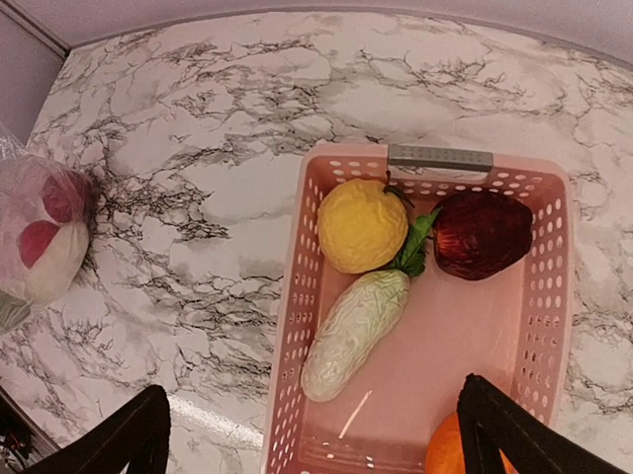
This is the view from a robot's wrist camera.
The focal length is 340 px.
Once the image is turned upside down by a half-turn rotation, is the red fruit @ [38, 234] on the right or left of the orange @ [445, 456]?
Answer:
right
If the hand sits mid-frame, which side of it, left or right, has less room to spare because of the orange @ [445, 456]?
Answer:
right
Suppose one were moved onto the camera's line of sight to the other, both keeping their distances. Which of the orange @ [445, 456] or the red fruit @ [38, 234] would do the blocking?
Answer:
the orange
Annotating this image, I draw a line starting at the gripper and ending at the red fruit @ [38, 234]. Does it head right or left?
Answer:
left
